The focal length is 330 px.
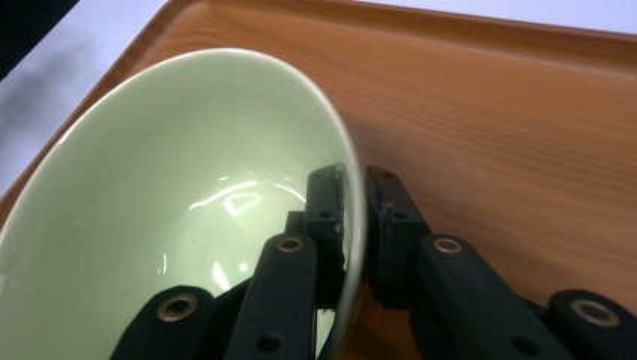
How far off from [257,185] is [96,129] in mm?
80

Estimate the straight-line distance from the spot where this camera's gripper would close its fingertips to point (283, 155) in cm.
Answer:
5.8

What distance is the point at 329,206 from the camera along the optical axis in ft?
0.27

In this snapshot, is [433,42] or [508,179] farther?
[433,42]

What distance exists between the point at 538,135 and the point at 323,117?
3.45 inches

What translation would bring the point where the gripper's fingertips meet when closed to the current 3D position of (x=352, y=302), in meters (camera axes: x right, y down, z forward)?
(-0.001, 0.021, -0.039)

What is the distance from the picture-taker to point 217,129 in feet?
0.55

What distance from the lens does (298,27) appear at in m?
0.20

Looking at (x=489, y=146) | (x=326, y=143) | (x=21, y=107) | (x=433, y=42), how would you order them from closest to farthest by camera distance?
1. (x=326, y=143)
2. (x=489, y=146)
3. (x=433, y=42)
4. (x=21, y=107)

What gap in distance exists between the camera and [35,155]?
258 mm

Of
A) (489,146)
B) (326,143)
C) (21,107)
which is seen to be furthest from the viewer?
(21,107)

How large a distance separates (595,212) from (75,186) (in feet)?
0.70

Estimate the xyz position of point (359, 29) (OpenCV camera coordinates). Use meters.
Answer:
(0.024, -0.085, 0.184)

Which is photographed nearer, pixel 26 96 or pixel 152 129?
pixel 152 129

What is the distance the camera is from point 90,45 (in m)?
0.31

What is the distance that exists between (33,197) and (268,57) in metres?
0.12

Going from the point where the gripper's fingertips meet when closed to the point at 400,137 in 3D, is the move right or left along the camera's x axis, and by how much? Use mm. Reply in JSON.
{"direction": "right", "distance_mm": 28}

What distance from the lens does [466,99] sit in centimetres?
14.3

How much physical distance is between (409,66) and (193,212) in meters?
0.14

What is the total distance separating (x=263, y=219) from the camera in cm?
16.2

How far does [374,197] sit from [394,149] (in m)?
0.06

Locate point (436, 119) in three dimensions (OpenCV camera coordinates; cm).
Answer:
(5.2, -2.7, 14.4)

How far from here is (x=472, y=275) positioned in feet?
0.20

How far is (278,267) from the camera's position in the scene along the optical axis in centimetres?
6.4

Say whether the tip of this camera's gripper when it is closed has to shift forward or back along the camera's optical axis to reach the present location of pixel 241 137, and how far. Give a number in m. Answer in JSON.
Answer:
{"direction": "forward", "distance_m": 0.054}

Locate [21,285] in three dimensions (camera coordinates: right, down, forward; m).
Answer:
(-0.113, 0.041, 0.124)

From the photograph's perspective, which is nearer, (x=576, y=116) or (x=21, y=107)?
(x=576, y=116)
